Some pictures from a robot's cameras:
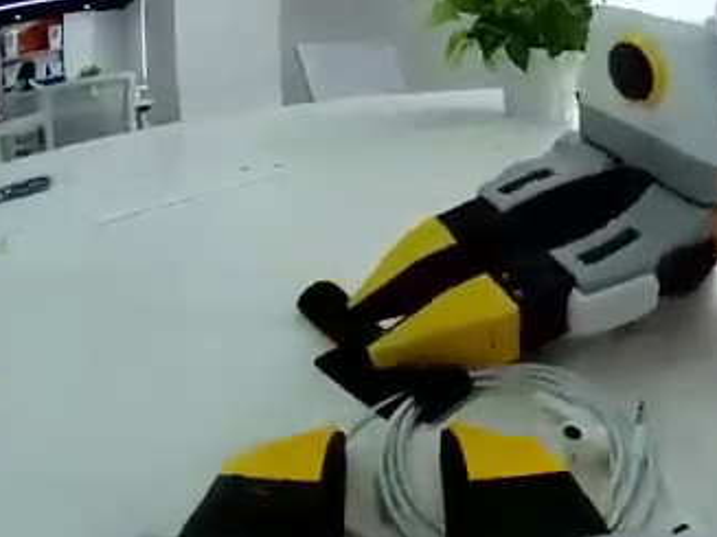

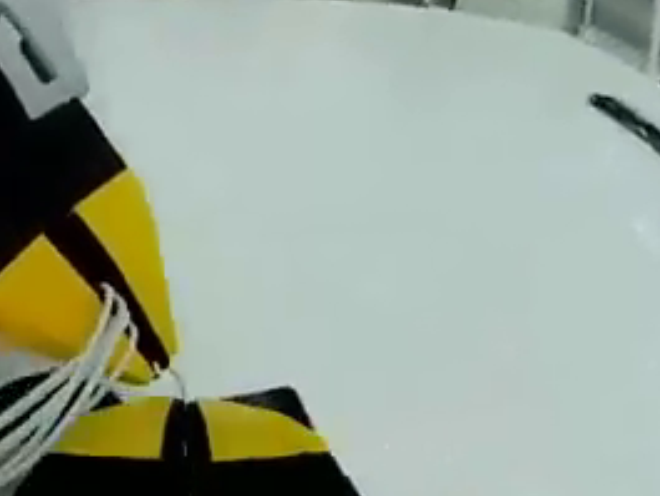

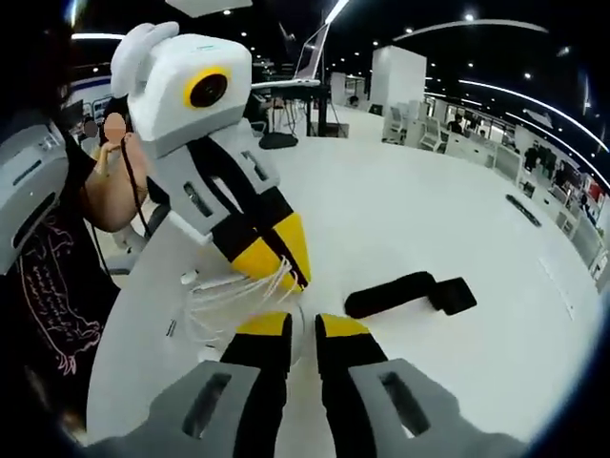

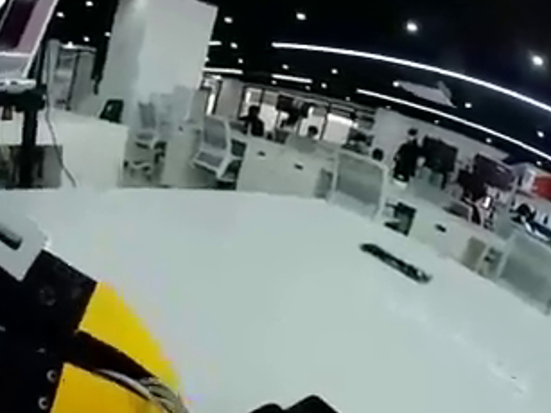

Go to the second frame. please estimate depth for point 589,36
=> roughly 207.2 cm
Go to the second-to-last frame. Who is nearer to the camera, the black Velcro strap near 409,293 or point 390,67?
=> the black Velcro strap near 409,293
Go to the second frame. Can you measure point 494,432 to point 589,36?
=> roughly 242.4 cm
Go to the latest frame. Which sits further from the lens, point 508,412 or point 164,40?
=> point 164,40
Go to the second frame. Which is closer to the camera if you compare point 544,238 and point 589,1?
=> point 544,238
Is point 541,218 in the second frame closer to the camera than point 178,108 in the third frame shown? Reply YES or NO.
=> NO
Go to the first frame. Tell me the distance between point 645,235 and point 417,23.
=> roughly 282.9 cm
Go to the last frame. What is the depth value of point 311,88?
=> roughly 547.2 cm
